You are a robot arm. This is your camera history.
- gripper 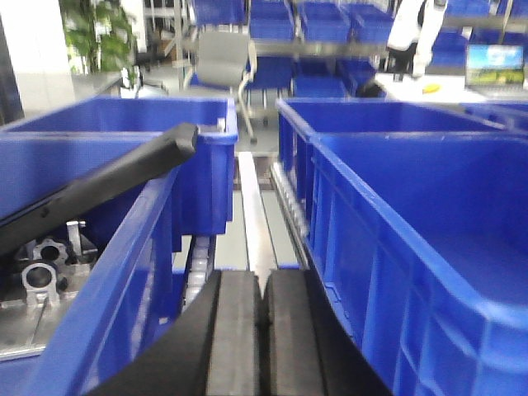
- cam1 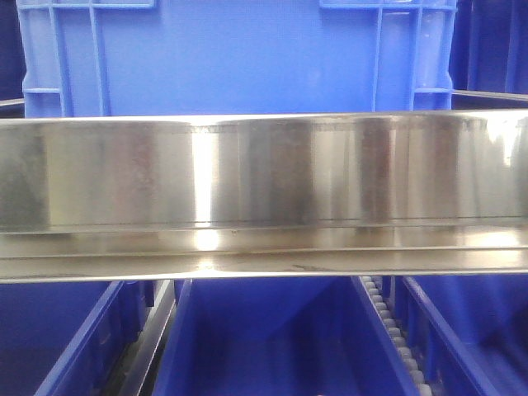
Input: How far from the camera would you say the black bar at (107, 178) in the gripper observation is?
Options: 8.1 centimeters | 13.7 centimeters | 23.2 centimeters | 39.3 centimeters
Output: 39.3 centimeters
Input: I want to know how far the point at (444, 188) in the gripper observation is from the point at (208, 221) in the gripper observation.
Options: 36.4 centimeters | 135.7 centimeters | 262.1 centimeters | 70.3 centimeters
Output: 36.4 centimeters
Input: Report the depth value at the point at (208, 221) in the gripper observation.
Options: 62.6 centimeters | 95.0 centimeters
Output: 62.6 centimeters
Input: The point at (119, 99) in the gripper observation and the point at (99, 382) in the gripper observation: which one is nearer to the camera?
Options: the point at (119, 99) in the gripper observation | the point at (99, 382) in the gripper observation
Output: the point at (99, 382) in the gripper observation
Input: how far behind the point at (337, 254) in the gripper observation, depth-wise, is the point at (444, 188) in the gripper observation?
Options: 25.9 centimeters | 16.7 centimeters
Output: 16.7 centimeters
